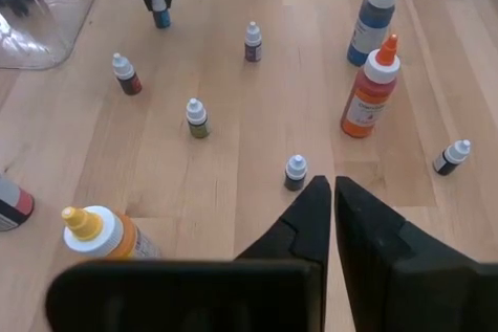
Prompt: Work out how far left or right the small white-capped bottle located at (196, 113) is from the claw.
Response: Left by 3.9 inches.

Prompt: how far is the tiny dark food coloring bottle located at (455, 154) off the gripper centerline, left or right?
Response: Right by 5.3 inches.

Prompt: Tell me how much farther the gripper must advance to line up with the tiny dark food coloring bottle located at (455, 154).
Response: ~7.6 inches.

Prompt: From the fingertips, how far forward (along the gripper axis) is the small white-capped bottle located at (196, 113)?
Response: ~7.9 inches.

